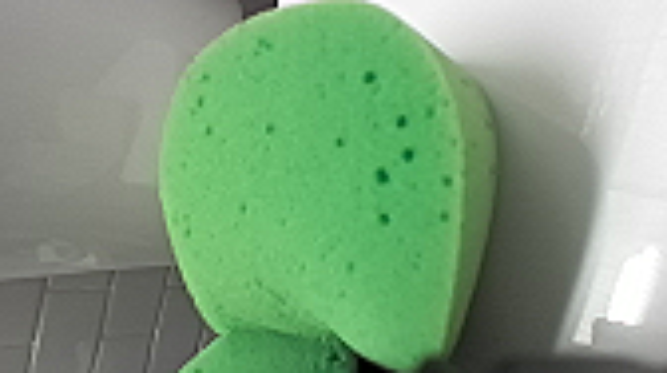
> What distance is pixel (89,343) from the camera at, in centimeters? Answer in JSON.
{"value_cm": 53.1}
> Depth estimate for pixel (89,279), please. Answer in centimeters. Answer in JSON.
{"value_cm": 50.9}
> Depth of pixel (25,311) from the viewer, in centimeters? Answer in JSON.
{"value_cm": 47.1}
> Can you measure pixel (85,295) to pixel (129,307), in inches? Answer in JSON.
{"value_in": 2.7}
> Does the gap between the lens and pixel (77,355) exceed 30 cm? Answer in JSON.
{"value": true}
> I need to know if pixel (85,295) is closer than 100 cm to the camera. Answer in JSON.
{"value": true}
